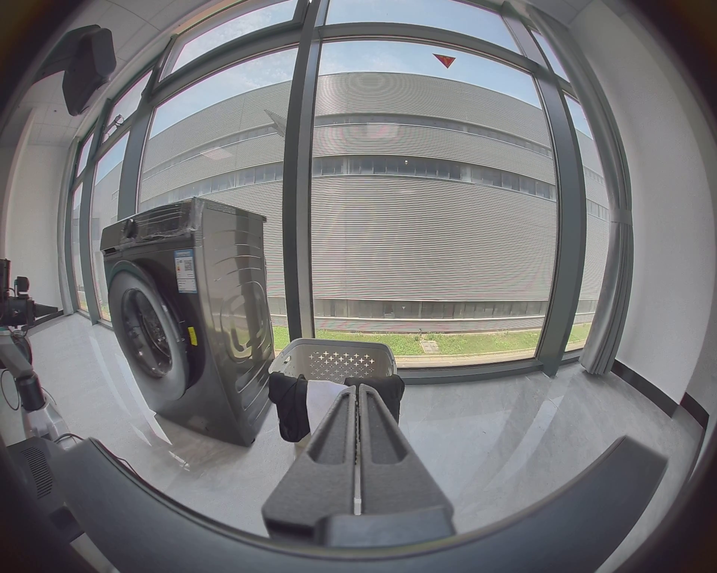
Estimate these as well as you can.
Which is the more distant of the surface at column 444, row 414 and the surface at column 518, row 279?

the surface at column 518, row 279

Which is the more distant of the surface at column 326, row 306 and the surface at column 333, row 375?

the surface at column 326, row 306

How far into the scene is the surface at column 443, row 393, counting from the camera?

33.5 in

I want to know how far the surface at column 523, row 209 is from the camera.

31.4 in

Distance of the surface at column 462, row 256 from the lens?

34.0 in

